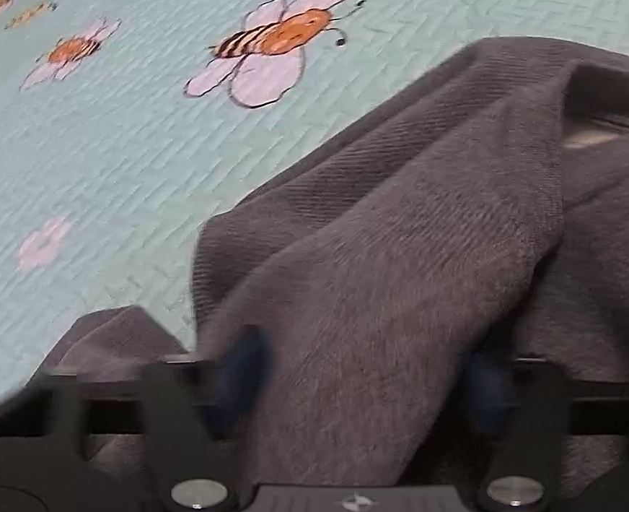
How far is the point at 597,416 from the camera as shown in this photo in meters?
0.081

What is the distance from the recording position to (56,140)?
0.454 metres

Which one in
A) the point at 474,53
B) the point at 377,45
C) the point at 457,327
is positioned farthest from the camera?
the point at 377,45

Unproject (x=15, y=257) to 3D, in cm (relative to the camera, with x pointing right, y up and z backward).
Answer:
(-23.1, -0.6, -37.0)

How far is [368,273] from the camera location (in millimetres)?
133

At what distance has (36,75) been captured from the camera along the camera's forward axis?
0.580m

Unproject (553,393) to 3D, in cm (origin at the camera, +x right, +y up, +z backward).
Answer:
(4.3, -2.6, -8.9)

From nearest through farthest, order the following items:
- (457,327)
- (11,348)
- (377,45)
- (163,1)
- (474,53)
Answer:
(457,327) < (474,53) < (11,348) < (377,45) < (163,1)

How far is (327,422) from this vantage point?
11.3cm

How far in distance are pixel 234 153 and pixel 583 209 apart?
0.260m

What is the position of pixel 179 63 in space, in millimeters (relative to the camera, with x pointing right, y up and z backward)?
(-128, 174, -464)

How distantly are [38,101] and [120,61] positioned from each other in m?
0.112

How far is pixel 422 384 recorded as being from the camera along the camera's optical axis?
0.360ft

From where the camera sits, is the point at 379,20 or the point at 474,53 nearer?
the point at 474,53

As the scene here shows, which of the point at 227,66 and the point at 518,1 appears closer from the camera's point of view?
the point at 518,1

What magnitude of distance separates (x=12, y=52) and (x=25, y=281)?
0.529 metres

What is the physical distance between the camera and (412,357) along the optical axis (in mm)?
113

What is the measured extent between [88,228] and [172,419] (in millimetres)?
311

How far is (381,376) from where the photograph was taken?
0.113 metres

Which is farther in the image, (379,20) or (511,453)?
(379,20)

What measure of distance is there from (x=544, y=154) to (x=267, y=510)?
0.124 meters

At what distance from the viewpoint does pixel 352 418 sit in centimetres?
11.1

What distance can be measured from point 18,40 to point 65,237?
0.566 metres
